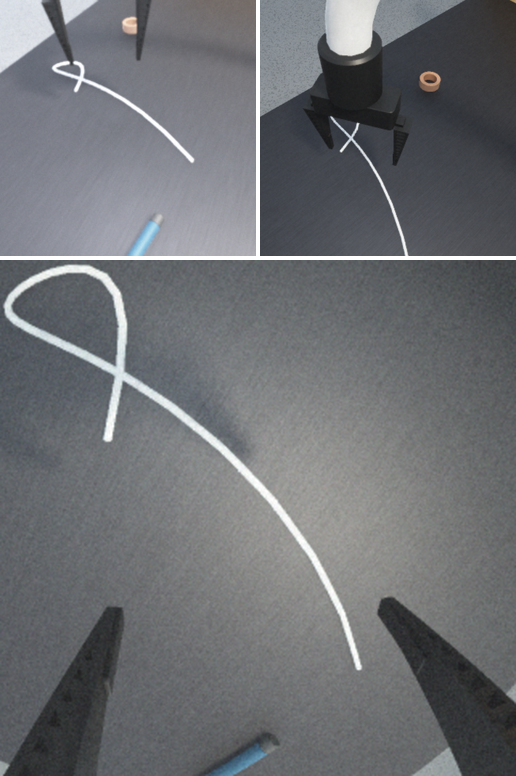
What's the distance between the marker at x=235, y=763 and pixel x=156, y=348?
approx. 0.362 meters
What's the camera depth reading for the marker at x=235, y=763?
approx. 0.312 meters
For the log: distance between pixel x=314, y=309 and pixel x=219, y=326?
approx. 0.055 meters
